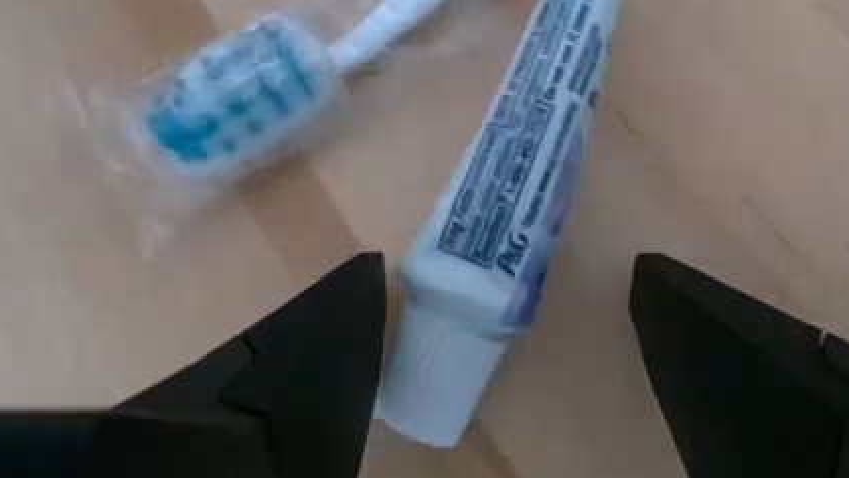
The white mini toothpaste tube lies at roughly 10 cm from the camera.
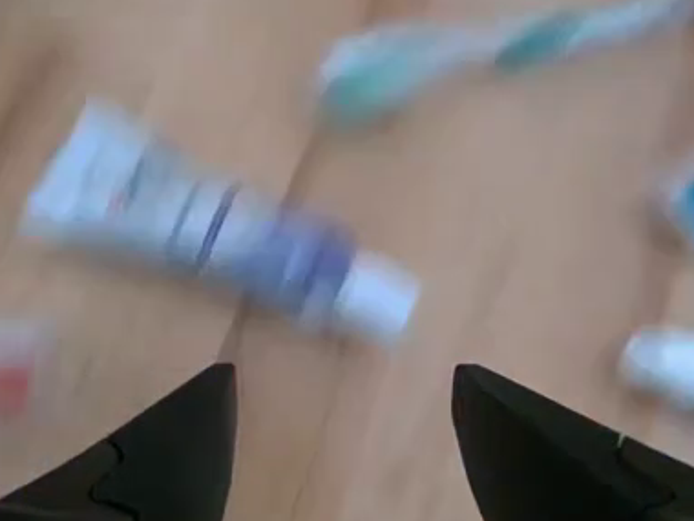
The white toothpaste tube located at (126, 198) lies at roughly 15 cm from the camera.
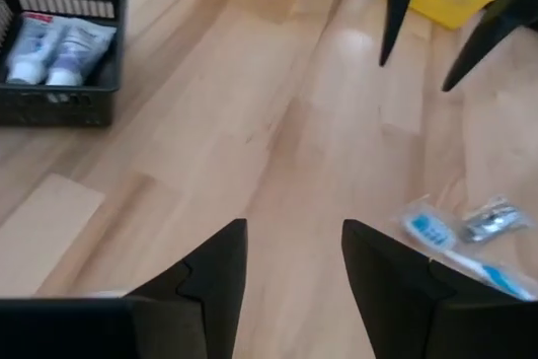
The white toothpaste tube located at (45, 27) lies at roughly 28 cm from the camera.
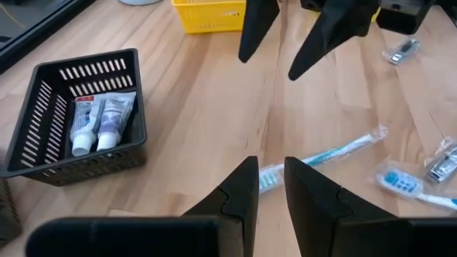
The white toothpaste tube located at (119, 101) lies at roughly 31 cm from the camera.
